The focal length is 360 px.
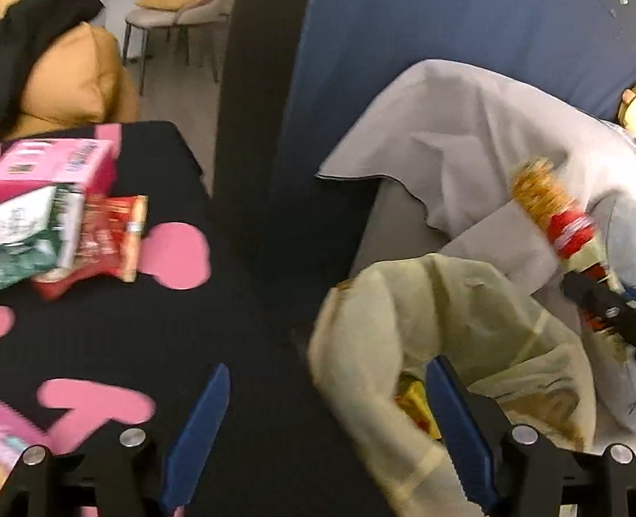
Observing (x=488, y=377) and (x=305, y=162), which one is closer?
(x=488, y=377)

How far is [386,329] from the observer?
0.813ft

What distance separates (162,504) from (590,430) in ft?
0.976

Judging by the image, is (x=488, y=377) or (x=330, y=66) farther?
(x=330, y=66)

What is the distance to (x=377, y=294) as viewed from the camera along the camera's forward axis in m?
0.266

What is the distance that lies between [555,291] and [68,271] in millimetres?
461

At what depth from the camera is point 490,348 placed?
332mm

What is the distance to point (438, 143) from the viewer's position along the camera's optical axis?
40.1 centimetres

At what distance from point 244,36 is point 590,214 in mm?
625

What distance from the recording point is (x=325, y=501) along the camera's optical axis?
0.547 ft

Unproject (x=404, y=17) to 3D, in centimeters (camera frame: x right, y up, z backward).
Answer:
(10.4, 30.0, -36.7)

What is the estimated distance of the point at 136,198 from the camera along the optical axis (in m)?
0.259

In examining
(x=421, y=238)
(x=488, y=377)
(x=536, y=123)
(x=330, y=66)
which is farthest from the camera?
(x=421, y=238)

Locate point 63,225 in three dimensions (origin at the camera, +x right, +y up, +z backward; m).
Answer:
(-0.167, 0.024, -0.194)

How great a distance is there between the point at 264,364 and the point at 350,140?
343mm

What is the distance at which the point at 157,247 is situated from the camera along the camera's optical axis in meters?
0.269

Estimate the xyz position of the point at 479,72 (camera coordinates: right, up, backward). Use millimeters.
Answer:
(195, 229, -368)

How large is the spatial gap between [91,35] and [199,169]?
294mm

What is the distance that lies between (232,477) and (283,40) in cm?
46.3

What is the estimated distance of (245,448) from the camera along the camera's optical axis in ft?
0.586

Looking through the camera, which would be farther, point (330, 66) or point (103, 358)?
point (330, 66)

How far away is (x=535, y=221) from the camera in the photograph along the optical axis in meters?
0.196

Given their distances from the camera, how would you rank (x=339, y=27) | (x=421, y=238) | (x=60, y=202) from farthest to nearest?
(x=421, y=238) → (x=339, y=27) → (x=60, y=202)
